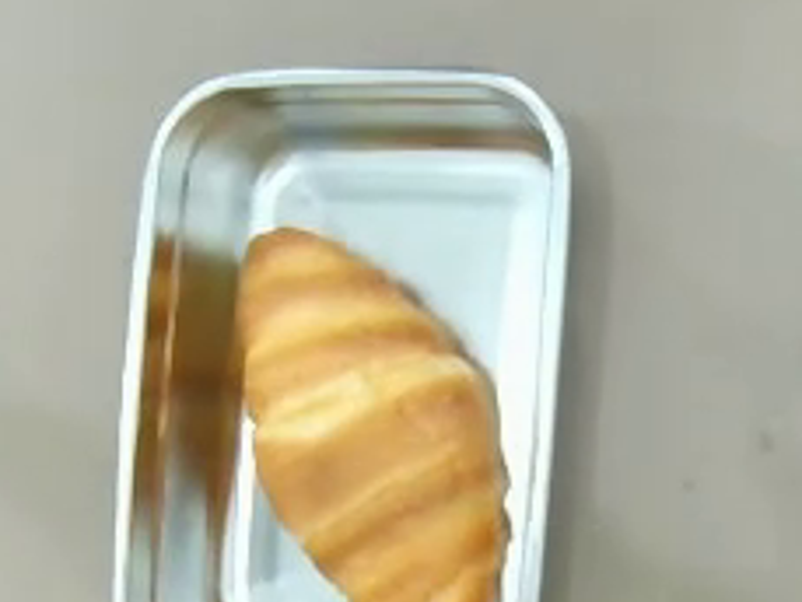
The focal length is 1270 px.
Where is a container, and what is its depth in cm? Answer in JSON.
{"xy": [432, 173], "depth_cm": 39.1}
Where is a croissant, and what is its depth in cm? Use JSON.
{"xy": [369, 407], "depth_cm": 34.8}
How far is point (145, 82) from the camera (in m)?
0.423
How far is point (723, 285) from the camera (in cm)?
36.8
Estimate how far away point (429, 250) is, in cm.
39.2
